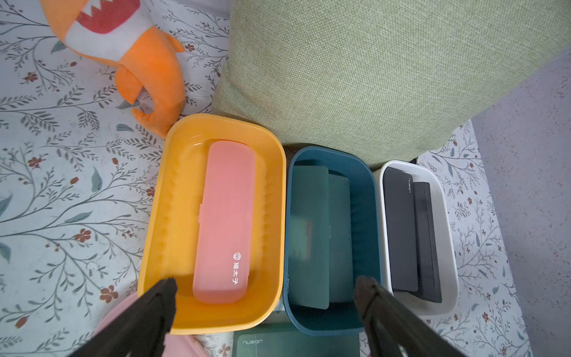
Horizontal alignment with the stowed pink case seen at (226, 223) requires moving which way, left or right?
left
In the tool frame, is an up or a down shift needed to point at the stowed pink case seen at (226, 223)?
down
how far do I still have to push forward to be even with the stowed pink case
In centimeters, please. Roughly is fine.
17
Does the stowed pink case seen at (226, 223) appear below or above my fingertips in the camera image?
above
